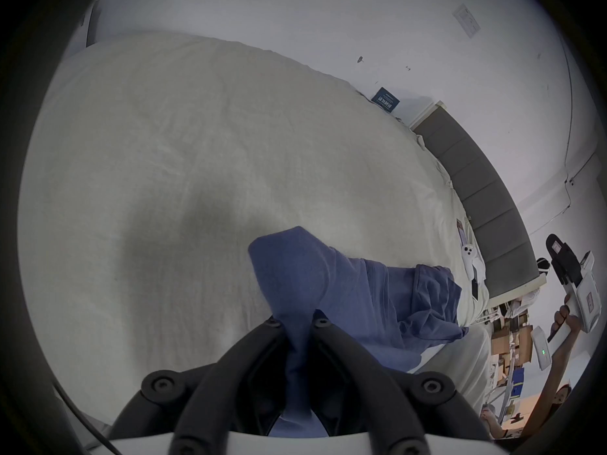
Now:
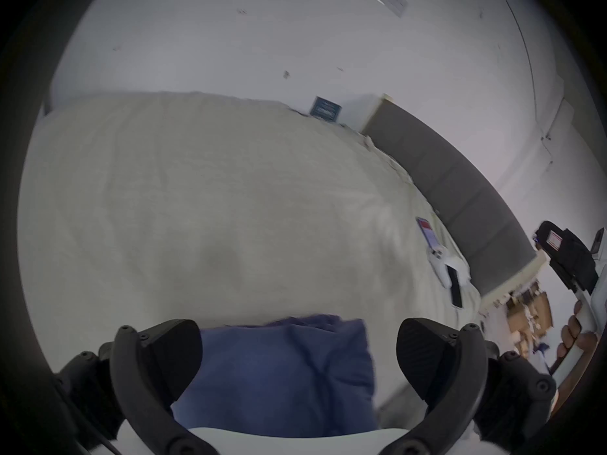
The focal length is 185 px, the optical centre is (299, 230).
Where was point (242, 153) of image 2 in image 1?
[345, 123]
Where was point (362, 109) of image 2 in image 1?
[417, 108]
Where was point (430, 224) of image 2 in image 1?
[463, 226]
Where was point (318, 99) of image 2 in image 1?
[381, 89]
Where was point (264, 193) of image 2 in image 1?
[371, 164]
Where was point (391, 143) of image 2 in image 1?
[439, 148]
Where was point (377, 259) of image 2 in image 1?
[436, 241]
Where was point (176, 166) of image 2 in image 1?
[298, 115]
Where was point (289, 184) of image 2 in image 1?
[384, 163]
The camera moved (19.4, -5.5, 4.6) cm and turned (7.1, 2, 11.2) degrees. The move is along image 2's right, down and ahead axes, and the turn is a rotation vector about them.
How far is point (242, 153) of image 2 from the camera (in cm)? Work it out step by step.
Match in image 1: (345, 123)
Lens distortion: too large to triangulate
Estimated depth ≈ 41.5 cm
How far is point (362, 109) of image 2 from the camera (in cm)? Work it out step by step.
Match in image 1: (417, 108)
Lens distortion: too large to triangulate
Estimated depth ≈ 101.0 cm
